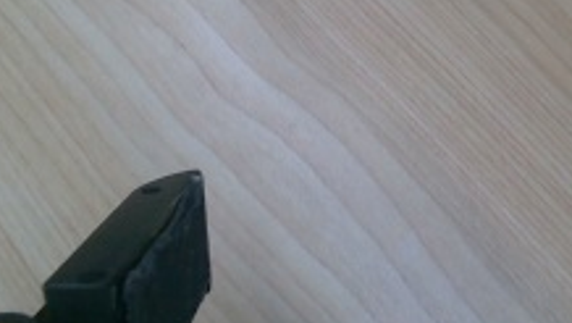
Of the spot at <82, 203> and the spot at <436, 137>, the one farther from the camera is the spot at <436, 137>.
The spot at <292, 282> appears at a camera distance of 16 cm.
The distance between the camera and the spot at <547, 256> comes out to 18 cm.
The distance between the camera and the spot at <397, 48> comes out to 20 cm.
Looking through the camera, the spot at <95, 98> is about 17 cm away.
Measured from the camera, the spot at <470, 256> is 17 cm away.
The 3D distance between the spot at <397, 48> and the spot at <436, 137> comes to 4 cm.
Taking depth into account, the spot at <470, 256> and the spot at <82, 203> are 11 cm apart.
